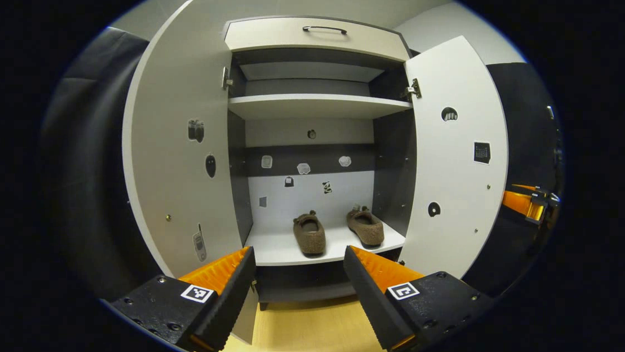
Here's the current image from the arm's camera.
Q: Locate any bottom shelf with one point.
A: (x=276, y=246)
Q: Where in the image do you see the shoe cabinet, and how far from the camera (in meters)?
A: (x=311, y=97), 0.367 m
